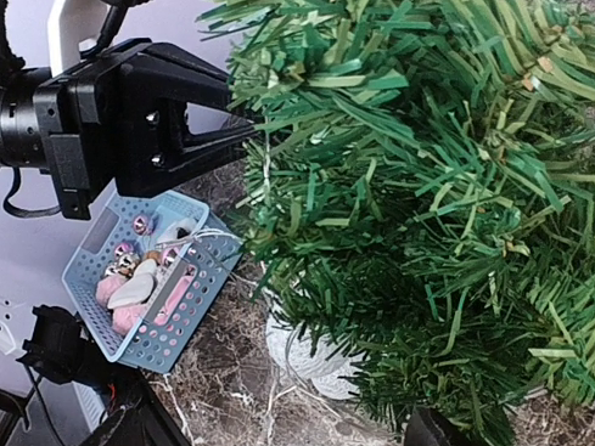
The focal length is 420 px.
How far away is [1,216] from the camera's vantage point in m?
0.550

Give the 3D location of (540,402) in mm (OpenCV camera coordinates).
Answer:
(174, 127, 244)

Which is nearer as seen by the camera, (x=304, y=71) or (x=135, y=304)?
(x=304, y=71)

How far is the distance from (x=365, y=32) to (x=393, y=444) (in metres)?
0.305

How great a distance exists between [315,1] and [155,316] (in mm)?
407

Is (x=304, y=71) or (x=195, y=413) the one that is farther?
(x=195, y=413)

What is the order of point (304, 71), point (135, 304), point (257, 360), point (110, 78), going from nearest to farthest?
point (304, 71) < point (110, 78) < point (257, 360) < point (135, 304)

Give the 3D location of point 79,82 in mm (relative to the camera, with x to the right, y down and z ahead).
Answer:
(-85, -56, 142)

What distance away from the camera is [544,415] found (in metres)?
0.237

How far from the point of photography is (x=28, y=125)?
17.0cm

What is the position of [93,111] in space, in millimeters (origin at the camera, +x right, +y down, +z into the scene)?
(-79, -44, 145)

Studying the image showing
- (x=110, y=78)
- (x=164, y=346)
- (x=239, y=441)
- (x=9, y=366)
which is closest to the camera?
(x=110, y=78)

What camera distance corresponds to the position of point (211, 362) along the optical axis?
440 millimetres

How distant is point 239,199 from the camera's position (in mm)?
568

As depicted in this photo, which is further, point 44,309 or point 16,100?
point 44,309

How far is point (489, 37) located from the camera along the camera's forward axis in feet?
0.248

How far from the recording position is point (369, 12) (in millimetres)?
78

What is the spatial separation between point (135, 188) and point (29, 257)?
22.11 inches

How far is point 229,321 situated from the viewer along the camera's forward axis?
459 mm

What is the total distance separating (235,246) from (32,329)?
0.887ft

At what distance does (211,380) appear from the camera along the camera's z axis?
428mm

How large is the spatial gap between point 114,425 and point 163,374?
0.435 metres

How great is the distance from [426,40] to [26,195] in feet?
2.200
